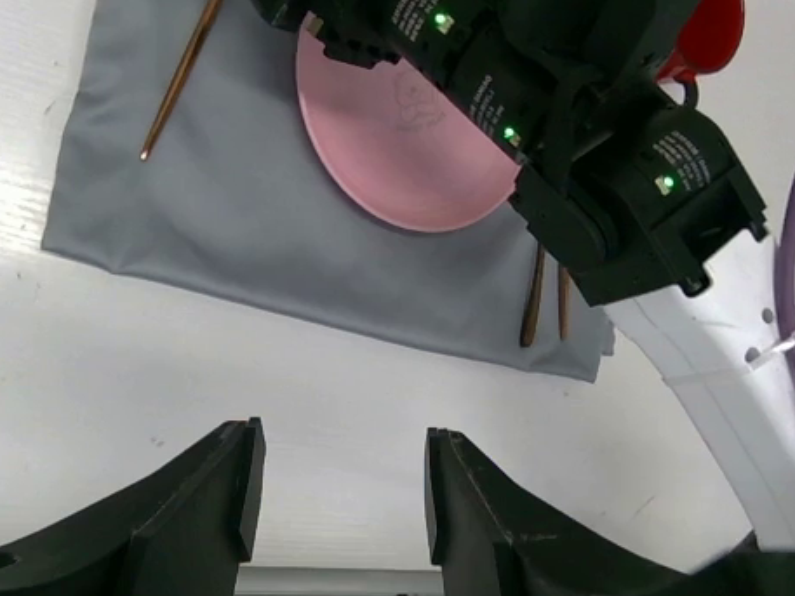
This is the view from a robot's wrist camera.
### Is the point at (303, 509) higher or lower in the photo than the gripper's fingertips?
lower

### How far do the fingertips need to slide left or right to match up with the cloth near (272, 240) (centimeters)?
5.9cm left

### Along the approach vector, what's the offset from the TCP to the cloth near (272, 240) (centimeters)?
26.9cm

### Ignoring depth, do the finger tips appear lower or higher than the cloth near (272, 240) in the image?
lower

